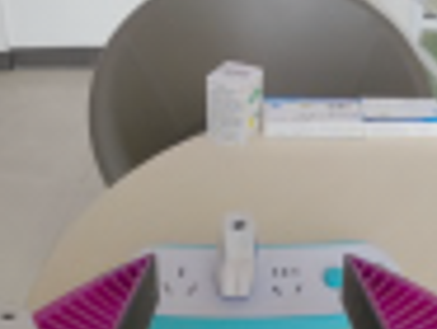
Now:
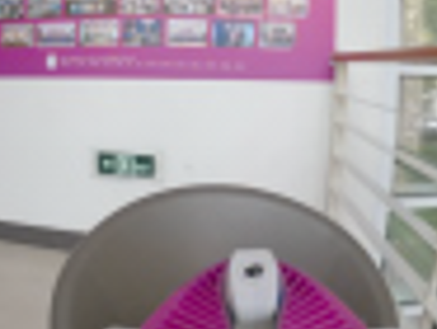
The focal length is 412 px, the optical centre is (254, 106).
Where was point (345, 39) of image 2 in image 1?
out of view
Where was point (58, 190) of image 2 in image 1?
[92, 7]
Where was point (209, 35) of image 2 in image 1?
out of view
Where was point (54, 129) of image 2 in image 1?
out of view
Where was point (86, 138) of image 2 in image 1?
out of view
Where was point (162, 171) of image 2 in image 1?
out of view
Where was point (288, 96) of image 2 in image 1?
out of view
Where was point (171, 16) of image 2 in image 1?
out of view
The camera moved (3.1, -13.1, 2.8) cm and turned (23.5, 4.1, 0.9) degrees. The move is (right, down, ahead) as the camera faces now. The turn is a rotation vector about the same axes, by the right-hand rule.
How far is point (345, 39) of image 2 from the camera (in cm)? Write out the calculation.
In image 1: out of view, so can't triangulate
Depth: about 223.5 cm
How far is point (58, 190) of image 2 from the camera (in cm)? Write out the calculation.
In image 1: (92, 7)
Lens distortion: too large to triangulate
Depth: about 223.0 cm
